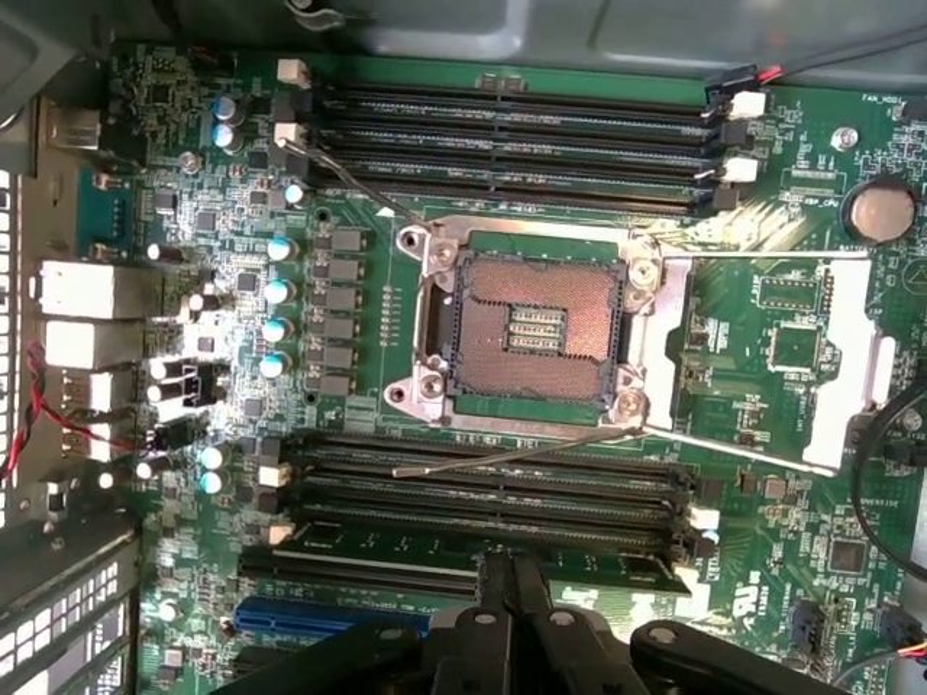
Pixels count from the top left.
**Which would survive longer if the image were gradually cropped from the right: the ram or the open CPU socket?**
The ram.

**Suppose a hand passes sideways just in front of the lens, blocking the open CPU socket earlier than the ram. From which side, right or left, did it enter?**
Right.

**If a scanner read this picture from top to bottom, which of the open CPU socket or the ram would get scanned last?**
The ram.

